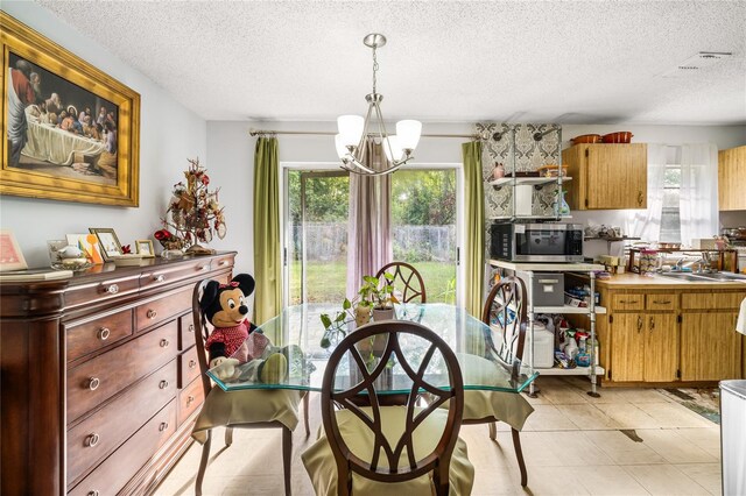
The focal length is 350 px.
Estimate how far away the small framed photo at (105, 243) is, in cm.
208.7
